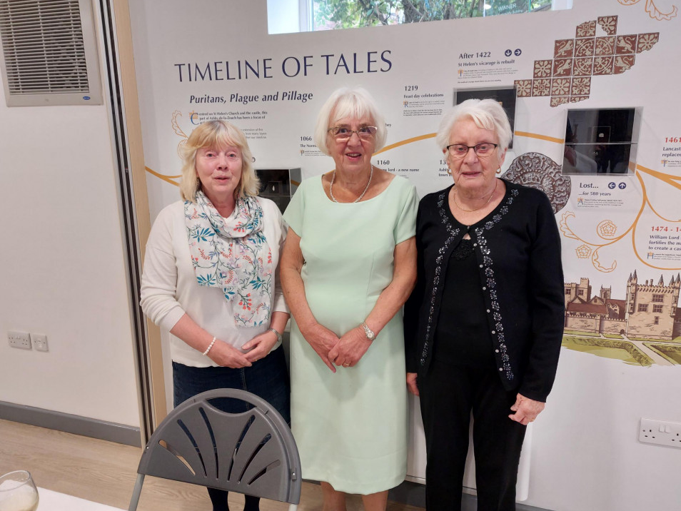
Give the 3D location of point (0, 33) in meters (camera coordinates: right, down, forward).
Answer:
(-1.66, -1.08, 2.37)

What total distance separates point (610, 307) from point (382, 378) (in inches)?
35.6

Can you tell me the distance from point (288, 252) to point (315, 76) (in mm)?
761

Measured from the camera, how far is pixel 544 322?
1.54 metres

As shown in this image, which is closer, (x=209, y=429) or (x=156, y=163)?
(x=209, y=429)

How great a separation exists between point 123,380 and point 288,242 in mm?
1498

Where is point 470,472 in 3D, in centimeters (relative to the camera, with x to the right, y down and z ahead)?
(55, 92, 205)

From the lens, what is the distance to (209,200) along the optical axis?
1753mm

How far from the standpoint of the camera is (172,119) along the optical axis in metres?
2.25

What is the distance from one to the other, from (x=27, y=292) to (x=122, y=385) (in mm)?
756

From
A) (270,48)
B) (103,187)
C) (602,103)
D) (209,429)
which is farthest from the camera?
(103,187)

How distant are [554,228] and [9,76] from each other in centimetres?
261

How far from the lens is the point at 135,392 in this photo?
8.76ft

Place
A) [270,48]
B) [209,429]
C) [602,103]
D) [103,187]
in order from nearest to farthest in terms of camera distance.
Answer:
[209,429]
[602,103]
[270,48]
[103,187]

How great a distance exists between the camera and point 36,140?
2478mm

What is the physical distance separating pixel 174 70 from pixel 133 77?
219 mm

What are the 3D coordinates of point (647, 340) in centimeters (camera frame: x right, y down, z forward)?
(115, 32, 182)

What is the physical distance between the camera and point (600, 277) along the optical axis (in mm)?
1833

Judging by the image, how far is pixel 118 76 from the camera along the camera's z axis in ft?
7.32

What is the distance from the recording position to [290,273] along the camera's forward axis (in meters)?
1.80

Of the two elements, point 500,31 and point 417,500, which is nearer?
point 500,31

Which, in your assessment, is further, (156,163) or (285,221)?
(156,163)

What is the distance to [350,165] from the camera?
1662 mm
